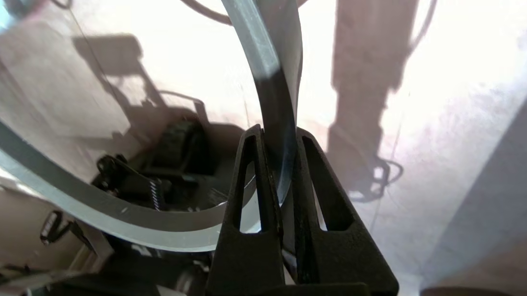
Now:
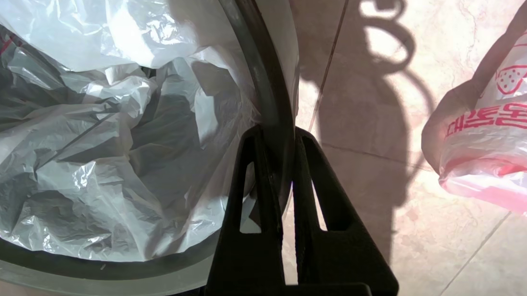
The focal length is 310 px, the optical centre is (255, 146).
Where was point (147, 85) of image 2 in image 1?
out of view
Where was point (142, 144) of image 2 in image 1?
out of view
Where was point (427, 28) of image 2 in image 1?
out of view
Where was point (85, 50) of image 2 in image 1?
out of view
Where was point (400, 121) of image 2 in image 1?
out of view
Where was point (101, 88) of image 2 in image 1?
out of view
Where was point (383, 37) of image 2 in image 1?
out of view
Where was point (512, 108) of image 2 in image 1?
out of view
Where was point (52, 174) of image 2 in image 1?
out of view
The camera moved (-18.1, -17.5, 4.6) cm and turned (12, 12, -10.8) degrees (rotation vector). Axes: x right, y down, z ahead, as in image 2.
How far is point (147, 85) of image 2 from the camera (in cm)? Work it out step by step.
Same point in image 1: out of view, so can't triangulate
Depth by eye: about 22.2 cm
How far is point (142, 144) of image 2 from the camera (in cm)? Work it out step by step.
Same point in image 1: out of view, so can't triangulate
Depth by eye: about 20.4 cm
